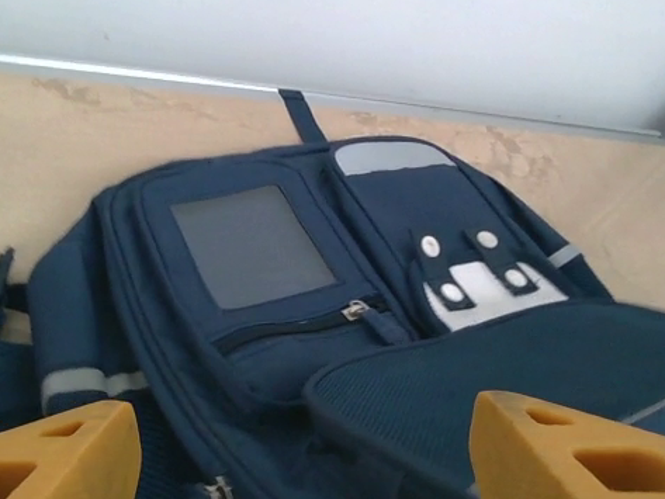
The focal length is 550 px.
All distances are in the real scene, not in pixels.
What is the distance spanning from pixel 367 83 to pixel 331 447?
48.8 cm

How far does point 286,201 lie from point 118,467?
0.270m

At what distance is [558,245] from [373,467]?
26.7 cm

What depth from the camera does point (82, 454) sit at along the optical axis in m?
0.073

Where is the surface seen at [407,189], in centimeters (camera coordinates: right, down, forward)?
(5.3, -4.4, 39.6)

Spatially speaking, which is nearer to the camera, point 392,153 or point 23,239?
point 23,239

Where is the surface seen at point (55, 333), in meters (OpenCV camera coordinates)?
(-0.131, 0.040, 0.251)

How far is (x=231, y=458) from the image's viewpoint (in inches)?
9.40

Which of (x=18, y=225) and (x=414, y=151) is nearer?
(x=18, y=225)

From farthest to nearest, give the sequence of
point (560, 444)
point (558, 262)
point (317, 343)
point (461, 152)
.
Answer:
point (461, 152) > point (558, 262) > point (317, 343) > point (560, 444)

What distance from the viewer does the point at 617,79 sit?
753 millimetres

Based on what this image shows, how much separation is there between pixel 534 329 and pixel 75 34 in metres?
0.480

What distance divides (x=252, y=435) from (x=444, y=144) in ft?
1.342

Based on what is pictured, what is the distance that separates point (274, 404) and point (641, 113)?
806 mm

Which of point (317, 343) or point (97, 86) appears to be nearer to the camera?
point (317, 343)

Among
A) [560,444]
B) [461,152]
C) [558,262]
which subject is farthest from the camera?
[461,152]

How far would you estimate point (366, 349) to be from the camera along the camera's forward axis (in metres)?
0.300

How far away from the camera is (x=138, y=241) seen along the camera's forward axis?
29.1cm

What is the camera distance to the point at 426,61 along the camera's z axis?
0.636 metres

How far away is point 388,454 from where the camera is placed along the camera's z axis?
0.727ft

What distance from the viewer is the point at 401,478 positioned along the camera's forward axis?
223 millimetres

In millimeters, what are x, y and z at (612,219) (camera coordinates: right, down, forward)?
(296, -32, 598)

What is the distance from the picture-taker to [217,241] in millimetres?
306
